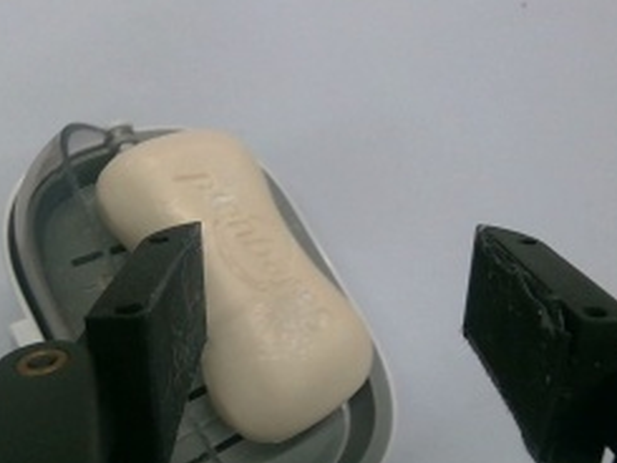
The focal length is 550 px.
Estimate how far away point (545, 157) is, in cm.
23.4
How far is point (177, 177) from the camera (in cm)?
14.4
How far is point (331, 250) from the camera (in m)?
0.209
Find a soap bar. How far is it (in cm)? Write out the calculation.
Location: (288, 343)
Edge pixels: (154, 138), (321, 420)
Apparent span = √((321 - 154)² + (420 - 138)²) = 328 px
Actual span ≈ 8.7 cm
Distance from the camera = focal length × actual span / apparent span = 550 × 8.7 / 328 = 14.6 cm
